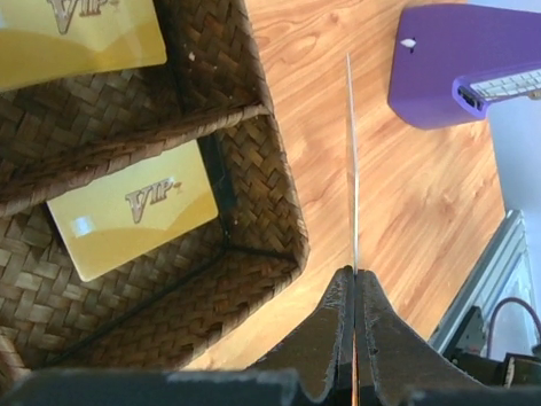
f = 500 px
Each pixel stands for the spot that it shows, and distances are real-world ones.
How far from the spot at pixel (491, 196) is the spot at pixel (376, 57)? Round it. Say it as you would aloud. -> thirty-two centimetres
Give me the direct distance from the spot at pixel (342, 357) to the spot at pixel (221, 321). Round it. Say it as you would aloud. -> eighteen centimetres
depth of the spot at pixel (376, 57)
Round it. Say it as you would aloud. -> forty-six centimetres
